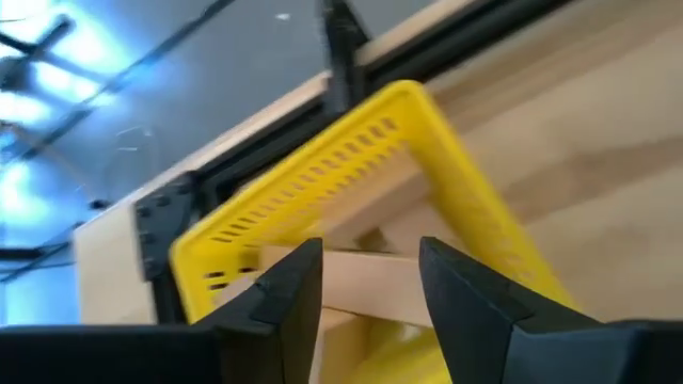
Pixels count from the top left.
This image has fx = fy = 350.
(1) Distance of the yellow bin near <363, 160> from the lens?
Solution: Somewhere near 0.178 m.
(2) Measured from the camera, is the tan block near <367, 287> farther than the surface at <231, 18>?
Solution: no
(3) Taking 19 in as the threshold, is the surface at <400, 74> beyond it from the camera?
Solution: no
